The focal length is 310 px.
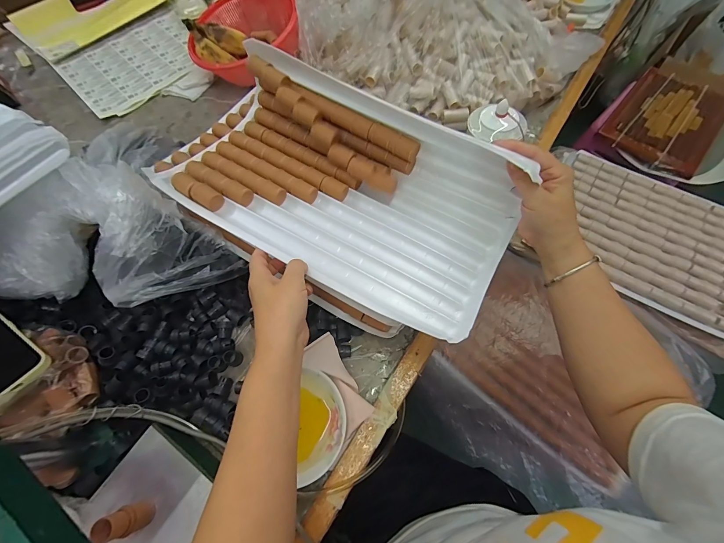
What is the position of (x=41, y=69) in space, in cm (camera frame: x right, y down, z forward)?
(-72.5, -45.8, 71.3)

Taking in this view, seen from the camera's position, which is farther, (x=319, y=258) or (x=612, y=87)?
(x=612, y=87)

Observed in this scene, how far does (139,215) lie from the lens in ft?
1.101

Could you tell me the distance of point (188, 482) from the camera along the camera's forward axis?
1.118 feet

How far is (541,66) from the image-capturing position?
61.1 centimetres

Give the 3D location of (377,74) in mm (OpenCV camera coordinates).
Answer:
(28, -361, 575)

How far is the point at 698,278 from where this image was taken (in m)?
0.647

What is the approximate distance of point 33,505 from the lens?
8.04 inches

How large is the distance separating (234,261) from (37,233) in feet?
0.747

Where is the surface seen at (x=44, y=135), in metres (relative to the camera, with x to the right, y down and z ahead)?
(-0.368, -0.158, 0.365)

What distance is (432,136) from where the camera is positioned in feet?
1.238

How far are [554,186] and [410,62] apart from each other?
16.17 inches

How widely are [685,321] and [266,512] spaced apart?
0.820 meters

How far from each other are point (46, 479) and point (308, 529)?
10.93 inches

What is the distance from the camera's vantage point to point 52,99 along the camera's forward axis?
2.228 feet

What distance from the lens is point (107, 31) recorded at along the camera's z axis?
76.1 cm

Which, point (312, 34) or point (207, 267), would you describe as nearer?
point (207, 267)

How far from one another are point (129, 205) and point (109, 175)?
0.059 metres

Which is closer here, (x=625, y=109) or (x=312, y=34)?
(x=312, y=34)

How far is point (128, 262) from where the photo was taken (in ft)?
1.101

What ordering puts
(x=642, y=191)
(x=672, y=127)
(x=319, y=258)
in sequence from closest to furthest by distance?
(x=319, y=258) < (x=642, y=191) < (x=672, y=127)

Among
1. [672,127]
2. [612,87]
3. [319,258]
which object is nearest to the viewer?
[319,258]

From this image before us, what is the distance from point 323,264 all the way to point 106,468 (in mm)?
334
